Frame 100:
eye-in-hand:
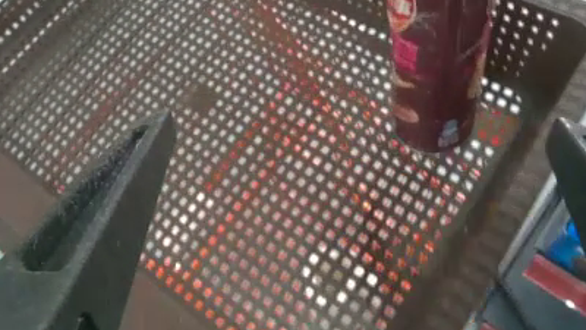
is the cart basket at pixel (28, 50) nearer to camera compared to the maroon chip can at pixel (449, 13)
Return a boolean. False
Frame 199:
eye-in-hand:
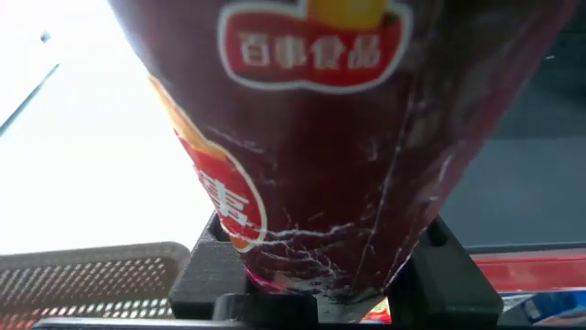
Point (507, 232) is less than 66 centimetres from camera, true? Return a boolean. True
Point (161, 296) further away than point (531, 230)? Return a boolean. True
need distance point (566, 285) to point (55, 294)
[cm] 53.8 centimetres
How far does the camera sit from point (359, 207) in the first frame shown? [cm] 36.2 centimetres
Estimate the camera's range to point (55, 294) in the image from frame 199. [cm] 34.6 centimetres
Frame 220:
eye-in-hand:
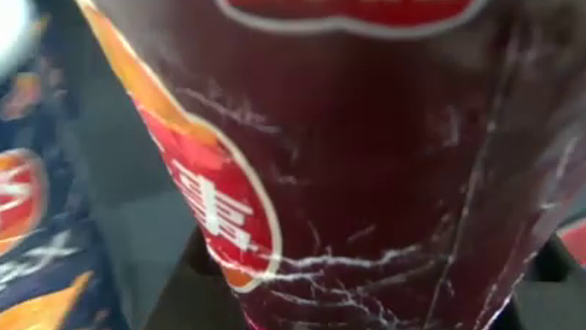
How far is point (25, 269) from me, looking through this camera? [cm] 14.9 centimetres
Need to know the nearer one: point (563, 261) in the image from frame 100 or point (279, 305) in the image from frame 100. Point (279, 305) in the image from frame 100
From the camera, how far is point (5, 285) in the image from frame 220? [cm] 14.9 centimetres
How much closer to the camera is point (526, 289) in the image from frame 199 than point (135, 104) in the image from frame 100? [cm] 17.7 centimetres
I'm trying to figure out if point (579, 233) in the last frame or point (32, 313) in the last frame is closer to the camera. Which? Point (32, 313) in the last frame
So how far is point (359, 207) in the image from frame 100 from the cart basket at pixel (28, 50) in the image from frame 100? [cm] 39.1 centimetres
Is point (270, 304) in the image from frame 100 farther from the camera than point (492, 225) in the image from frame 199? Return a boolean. True
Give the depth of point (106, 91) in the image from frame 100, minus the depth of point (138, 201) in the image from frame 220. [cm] 13.8 centimetres
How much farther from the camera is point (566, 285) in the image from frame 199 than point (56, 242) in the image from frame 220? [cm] 12.0 centimetres
